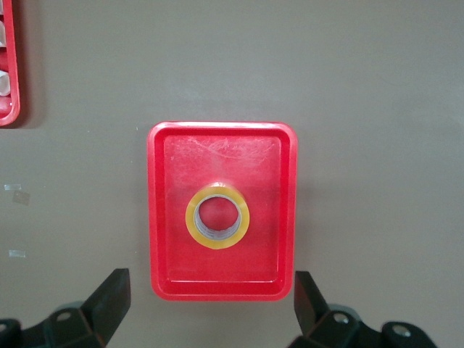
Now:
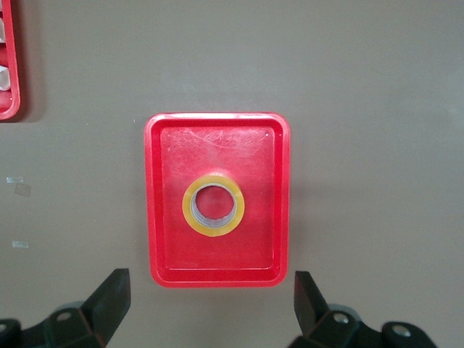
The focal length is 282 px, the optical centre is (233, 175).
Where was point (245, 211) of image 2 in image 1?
[250, 223]
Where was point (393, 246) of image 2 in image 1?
[401, 260]
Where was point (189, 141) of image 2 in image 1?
[193, 150]
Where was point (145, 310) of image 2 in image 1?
[145, 323]
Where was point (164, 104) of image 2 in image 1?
[168, 112]
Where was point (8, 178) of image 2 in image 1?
[6, 186]
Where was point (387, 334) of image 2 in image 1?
on the gripper
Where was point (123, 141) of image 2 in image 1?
[125, 149]
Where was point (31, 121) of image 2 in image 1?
[31, 127]
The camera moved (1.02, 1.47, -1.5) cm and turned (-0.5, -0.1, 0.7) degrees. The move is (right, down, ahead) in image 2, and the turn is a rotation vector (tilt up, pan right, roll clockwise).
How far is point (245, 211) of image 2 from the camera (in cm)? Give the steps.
Same point in image 1: (250, 223)
Lens distortion: small
Corrected for the turn = (250, 223) rotated by (0.5, 0.1, -0.7) degrees = (251, 220)
Disparity in y = 220 - 211 = 9 px, too small to triangulate
Depth ~ 55.7 cm
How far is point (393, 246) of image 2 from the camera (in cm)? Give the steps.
Same point in image 1: (401, 260)
Lens distortion: small
Corrected for the turn = (401, 260) rotated by (0.5, 0.1, -0.7) degrees = (402, 255)
Disparity in x = 402 - 393 = 9 px, too small to triangulate
Depth ~ 56.8 cm
